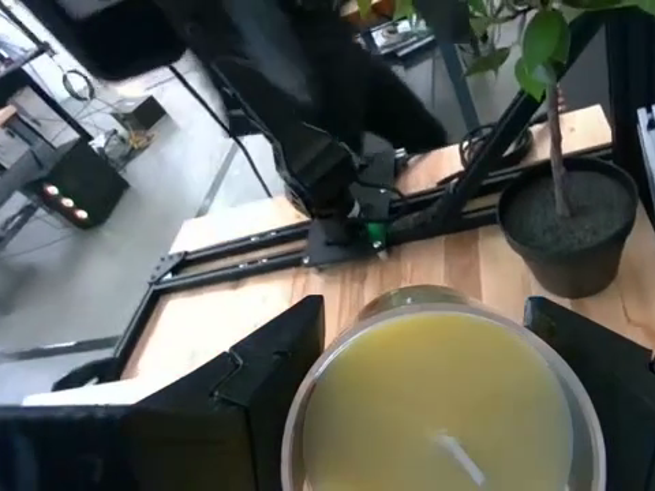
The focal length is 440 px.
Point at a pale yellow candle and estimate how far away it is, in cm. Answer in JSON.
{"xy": [438, 413], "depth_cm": 7.1}
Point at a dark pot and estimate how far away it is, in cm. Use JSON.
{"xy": [575, 273], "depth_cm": 39.5}
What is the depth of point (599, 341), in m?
0.081
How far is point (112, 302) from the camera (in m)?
2.507
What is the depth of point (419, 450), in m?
0.072
